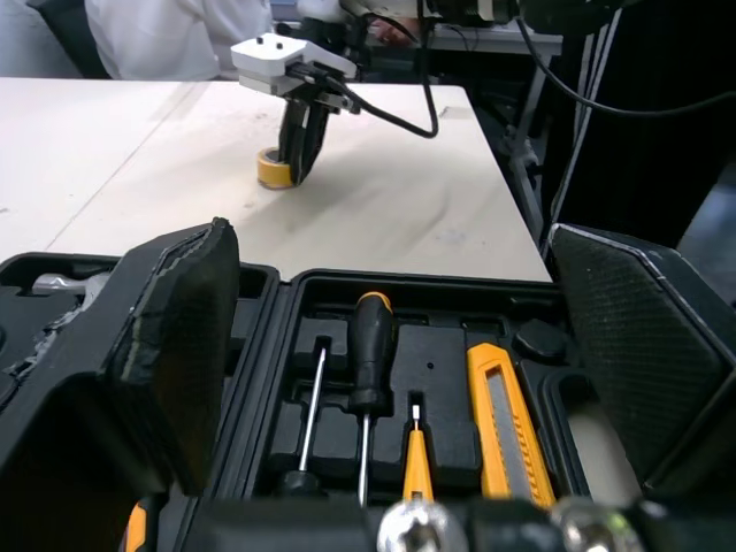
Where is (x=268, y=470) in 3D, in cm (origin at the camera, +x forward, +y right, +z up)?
(20.0, -4.5, -8.7)

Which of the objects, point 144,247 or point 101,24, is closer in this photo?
point 144,247

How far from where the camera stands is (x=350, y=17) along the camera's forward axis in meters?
0.350

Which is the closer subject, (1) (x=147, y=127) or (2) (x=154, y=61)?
(1) (x=147, y=127)

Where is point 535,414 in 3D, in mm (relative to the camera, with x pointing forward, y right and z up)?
(223, 83, -69)

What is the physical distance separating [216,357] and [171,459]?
0.060ft

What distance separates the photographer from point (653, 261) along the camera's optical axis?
2.74 inches

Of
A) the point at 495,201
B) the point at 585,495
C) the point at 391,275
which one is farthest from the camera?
the point at 495,201

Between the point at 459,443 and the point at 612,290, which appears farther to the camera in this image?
the point at 459,443

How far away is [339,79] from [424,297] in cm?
19.6

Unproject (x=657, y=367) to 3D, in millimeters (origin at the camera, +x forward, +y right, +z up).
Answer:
(65, 42, -13)

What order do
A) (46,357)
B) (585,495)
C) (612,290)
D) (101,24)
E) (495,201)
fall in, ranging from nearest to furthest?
1. (46,357)
2. (612,290)
3. (585,495)
4. (495,201)
5. (101,24)

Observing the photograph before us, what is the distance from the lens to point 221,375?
0.081 metres

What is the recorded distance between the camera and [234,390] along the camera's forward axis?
221 millimetres

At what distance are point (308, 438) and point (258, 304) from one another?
9.1 centimetres

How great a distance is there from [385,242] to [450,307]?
113 millimetres

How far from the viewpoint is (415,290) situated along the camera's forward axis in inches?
10.94

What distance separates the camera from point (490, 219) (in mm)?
414

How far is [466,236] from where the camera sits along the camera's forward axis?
1.284 ft

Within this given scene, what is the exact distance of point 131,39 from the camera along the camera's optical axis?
85.5cm

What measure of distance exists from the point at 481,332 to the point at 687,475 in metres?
0.217

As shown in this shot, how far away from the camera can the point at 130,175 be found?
467mm

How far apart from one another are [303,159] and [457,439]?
29.2 cm
